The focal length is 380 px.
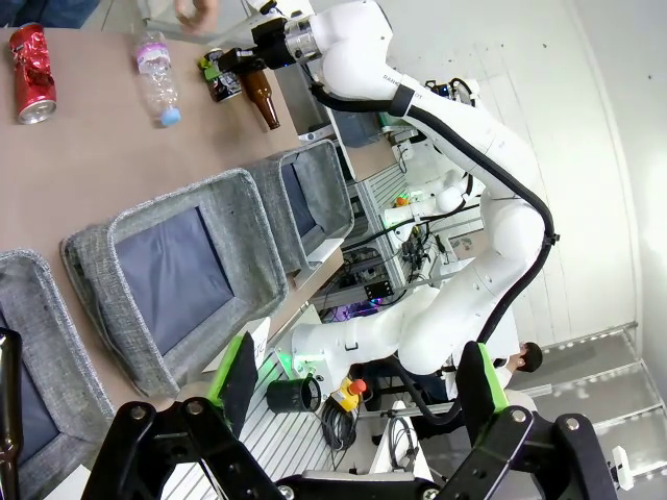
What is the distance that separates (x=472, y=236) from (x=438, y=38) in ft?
4.774

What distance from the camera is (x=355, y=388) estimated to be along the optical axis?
0.961 meters

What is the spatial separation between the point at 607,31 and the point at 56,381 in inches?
119.70

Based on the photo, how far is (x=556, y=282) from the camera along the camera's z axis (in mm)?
2578

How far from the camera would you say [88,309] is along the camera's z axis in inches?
14.48

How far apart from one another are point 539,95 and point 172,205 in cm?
259.4

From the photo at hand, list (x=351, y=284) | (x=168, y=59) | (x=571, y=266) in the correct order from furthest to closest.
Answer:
(x=571, y=266) > (x=351, y=284) > (x=168, y=59)

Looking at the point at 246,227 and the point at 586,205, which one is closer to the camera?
the point at 246,227

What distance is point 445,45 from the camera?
227.3 centimetres

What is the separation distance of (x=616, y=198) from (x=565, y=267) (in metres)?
0.675

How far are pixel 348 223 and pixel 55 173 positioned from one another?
0.597 meters

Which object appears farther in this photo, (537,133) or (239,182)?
(537,133)

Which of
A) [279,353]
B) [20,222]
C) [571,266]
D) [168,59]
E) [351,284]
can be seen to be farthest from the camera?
[571,266]

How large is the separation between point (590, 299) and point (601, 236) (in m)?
0.529

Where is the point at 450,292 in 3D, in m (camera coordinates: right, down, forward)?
(0.243, 0.066, 0.704)

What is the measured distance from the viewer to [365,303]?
1.729 metres

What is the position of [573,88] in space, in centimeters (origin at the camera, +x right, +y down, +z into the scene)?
(172.4, -118.2, 203.8)

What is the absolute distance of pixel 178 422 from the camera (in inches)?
3.61

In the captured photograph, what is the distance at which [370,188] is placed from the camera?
1.504 m

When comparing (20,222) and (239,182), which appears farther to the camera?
(239,182)

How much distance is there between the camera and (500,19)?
2054 millimetres

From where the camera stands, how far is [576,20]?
6.011 feet

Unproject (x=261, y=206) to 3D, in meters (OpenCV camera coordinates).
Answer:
(-0.096, -0.076, 0.553)
